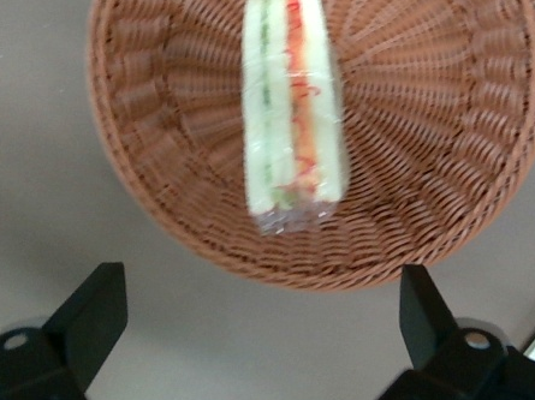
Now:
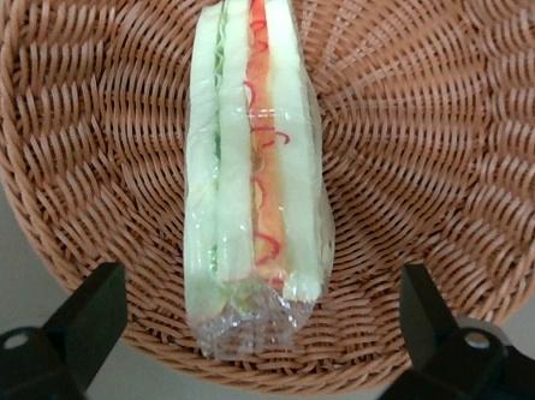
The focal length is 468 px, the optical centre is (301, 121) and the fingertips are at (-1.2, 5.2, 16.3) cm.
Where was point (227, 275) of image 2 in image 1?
[277, 183]
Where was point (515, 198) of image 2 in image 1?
[489, 142]
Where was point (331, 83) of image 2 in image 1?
[348, 51]
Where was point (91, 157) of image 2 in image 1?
[159, 109]
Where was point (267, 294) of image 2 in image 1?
[304, 196]
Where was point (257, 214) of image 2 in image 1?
[297, 143]
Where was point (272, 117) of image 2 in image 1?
[306, 76]
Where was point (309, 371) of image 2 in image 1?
[328, 273]
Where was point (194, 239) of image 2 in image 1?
[254, 159]
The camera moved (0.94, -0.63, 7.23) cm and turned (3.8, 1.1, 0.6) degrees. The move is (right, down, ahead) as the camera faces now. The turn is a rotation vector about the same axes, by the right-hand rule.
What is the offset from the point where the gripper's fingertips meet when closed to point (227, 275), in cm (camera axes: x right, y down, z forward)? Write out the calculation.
Same point in image 1: (277, 183)
Lens distortion: small
With the camera's turn undone = (277, 183) rotated by (-3.8, -1.1, -0.6) degrees = (268, 215)
Disparity in y = 215 - 275 = -60 px
Pixels from centre = 215 - 121 = 94 px
Depth = (focal length * move down - pixels from centre * move ahead) / disparity = (468 * (-0.63) - 94 * 7.23) / (-60) = (-294.84 - 679.62) / (-60) = -974.46 / (-60) = 16.2 cm
Right of the camera = (x - centre x) * depth / focal length = (227 - 301) * 16.2 / 468 = -2.6 cm
Down from the camera = (y - centre y) * depth / focal length = (275 - 121) * 16.2 / 468 = 5.3 cm
From the fingertips = (right, down, depth) - fingertips = (-2.6, 5.3, 16.2) - (-1.2, 5.2, 16.3) = (-1.4, 0.1, -0.1) cm
Between the fingers? yes
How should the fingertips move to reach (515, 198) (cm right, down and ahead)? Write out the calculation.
Same point in image 1: (489, 142)
Lens distortion: small
With the camera's turn undone = (489, 142) rotated by (-3.8, -1.1, -0.6) degrees = (480, 171)
Disparity in x = 480 - 515 = -35 px
Pixels from centre = 480 - 301 = 179 px
Depth = (focal length * move right - pixels from centre * move ahead) / disparity = (468 * 0.94 - 179 * 7.23) / (-35) = (439.92 - 1294.17) / (-35) = -854.25 / (-35) = 24.4 cm
Right of the camera = (x - centre x) * depth / focal length = (515 - 301) * 24.4 / 468 = 11.2 cm
Down from the camera = (y - centre y) * depth / focal length = (198 - 121) * 24.4 / 468 = 4.0 cm
From the fingertips = (right, down, depth) - fingertips = (11.2, 4.0, 24.4) - (-1.2, 5.2, 16.3) = (12.4, -1.2, 8.1) cm
Between the fingers? no
